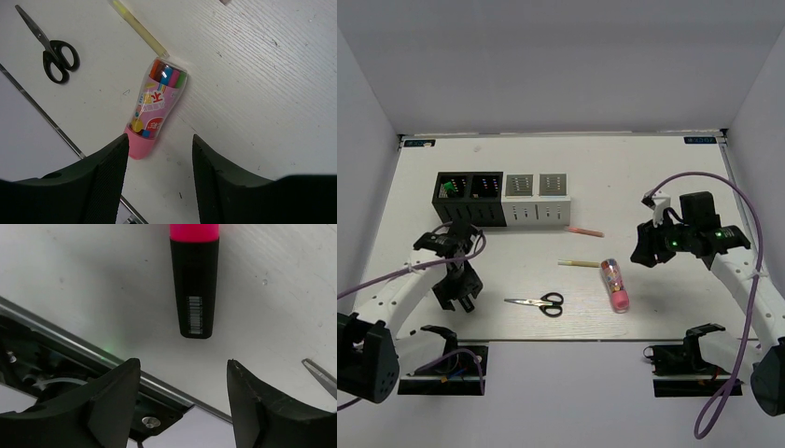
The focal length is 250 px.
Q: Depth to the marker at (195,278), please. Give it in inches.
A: 6 inches
